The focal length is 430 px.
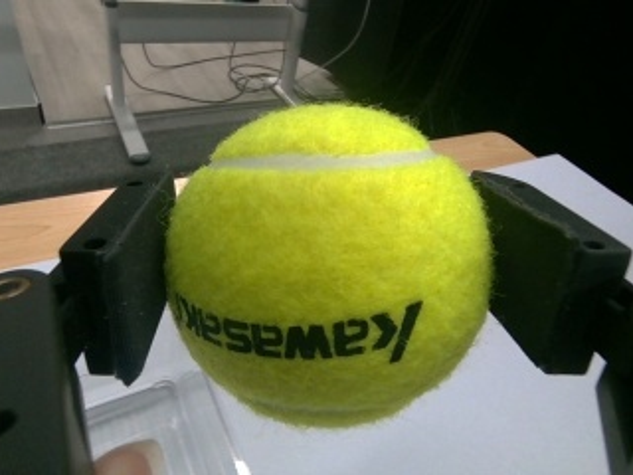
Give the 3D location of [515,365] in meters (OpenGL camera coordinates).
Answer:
(0.152, -0.098, -0.338)

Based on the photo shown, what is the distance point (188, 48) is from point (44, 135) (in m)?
1.125

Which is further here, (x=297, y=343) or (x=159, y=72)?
(x=159, y=72)

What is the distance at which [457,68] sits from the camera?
5.008 feet

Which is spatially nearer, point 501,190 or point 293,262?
point 293,262

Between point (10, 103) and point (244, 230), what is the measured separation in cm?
187.8

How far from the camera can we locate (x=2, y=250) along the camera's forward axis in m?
0.339

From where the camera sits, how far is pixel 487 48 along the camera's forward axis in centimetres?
148.4

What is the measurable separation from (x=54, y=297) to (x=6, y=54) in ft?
5.875

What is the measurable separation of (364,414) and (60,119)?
1902 millimetres

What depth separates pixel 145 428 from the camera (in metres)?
0.241

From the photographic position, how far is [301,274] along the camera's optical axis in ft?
0.242

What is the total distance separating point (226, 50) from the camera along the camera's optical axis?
2454 mm

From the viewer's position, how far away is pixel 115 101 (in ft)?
5.511

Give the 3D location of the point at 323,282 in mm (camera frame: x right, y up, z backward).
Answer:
(1, -8, -74)

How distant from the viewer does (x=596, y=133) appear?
4.197 feet

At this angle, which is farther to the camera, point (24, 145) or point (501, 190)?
point (24, 145)
